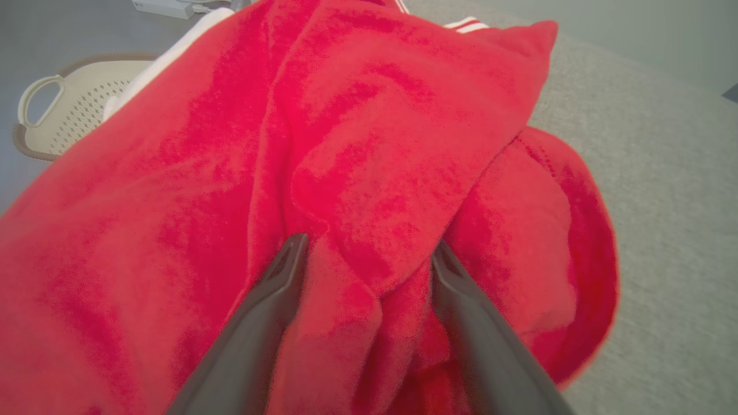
<question>Locate the pale basket and estimate the distance from the camera (centimetres).</question>
<answer>57,109, 49.9 centimeters</answer>
